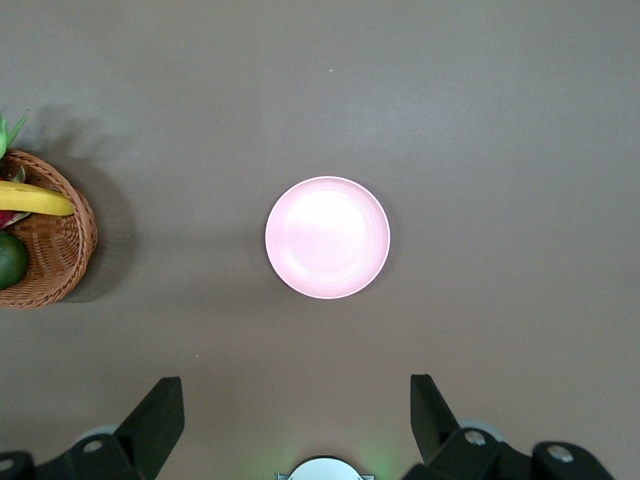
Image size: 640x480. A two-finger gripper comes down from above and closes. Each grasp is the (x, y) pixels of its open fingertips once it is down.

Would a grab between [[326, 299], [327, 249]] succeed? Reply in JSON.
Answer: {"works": true}

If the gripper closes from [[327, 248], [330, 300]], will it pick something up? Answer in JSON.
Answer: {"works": true}

